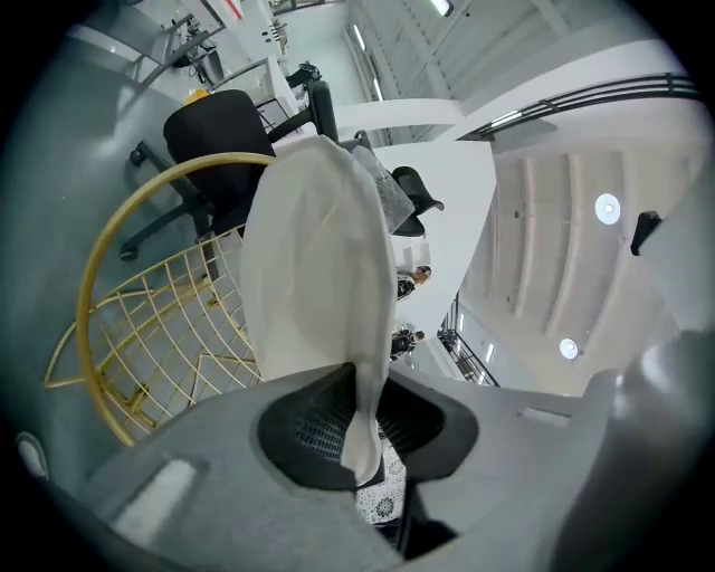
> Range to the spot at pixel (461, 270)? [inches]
Somewhere near 120 in.
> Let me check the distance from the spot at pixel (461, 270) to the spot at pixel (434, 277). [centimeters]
Approximately 65 cm.
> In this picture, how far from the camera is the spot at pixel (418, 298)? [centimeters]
It's about 316 cm away.
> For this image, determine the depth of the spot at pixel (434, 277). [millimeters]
The camera is 2996 mm from the spot at pixel (434, 277).
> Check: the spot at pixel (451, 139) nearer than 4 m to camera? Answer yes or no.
yes
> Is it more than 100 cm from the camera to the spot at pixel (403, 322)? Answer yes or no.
yes
